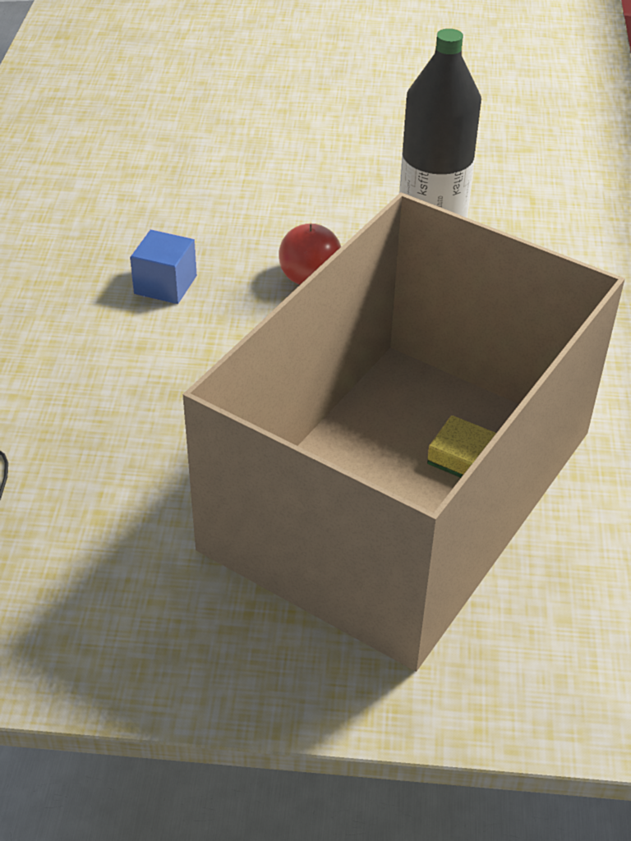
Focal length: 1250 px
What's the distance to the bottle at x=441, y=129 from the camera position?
4.7 ft, roughly.
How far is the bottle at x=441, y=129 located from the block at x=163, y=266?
Around 1.2 ft.
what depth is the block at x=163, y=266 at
About 5.0 ft from the camera.
